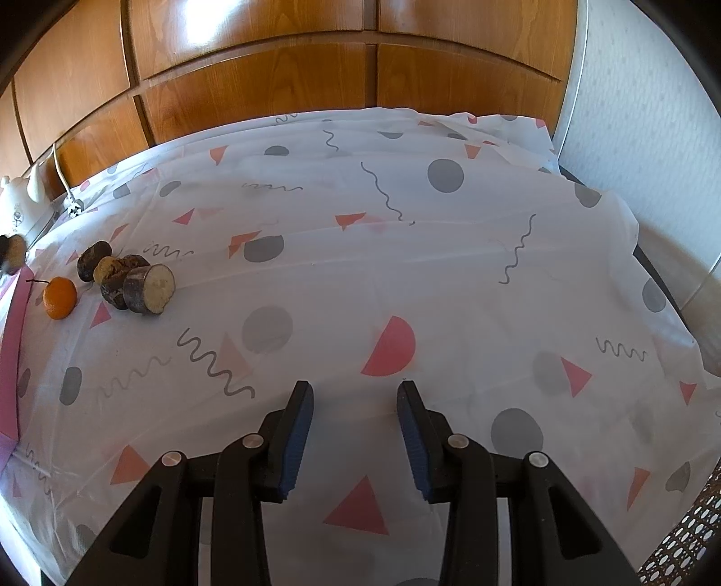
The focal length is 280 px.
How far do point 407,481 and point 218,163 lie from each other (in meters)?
0.346

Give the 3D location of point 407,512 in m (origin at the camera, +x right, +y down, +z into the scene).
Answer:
(0.022, 0.081, 0.091)

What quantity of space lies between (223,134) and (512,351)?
453mm

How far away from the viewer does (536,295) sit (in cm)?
15.9

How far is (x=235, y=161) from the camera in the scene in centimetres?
26.2

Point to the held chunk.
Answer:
[12,254]

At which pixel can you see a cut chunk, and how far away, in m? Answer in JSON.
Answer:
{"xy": [150, 290], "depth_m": 0.139}

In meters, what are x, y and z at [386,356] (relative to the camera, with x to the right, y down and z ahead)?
(0.016, 0.021, 0.136)

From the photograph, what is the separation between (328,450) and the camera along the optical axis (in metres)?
0.108

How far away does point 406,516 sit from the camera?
8.9cm

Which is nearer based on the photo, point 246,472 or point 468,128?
point 246,472

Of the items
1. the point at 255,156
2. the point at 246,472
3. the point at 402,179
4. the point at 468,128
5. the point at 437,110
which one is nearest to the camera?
the point at 246,472

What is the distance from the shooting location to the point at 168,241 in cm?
19.9

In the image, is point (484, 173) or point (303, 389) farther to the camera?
point (484, 173)

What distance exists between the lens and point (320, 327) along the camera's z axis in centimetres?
14.6

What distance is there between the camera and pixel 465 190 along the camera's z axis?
0.197 meters

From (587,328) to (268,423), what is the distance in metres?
0.203

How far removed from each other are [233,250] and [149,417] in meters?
0.129

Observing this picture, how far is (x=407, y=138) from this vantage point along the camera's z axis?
0.262m

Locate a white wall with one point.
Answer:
(640, 113)
